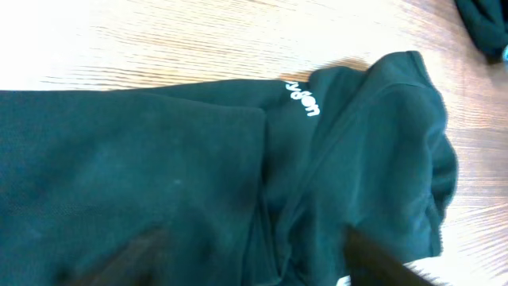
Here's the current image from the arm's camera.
Question: Need the vertical delta between the gripper's pointing axis and the dark fabric at <484, 13> in end-effector coordinates. A rough figure will do.
Answer: 78 mm up.

Question: Should the end effector go left or right so it's aligned with the dark fabric at <484, 13>?
Answer: Right.

Question: In the left-right direction, how far is the garment at <248, 164> from the fingers? A rough figure will do.
Answer: 4 mm to the left.

Question: Along the gripper's pointing direction, how far is the fingertip plane from the dark fabric at <484, 13>? A rough figure will do.
Answer: About 315 mm.

Question: The garment at <248, 164>: still ahead of the fingertips after they advance 100 mm in the direction they face? Write 1 for yes and 0 for no.
Answer: 0

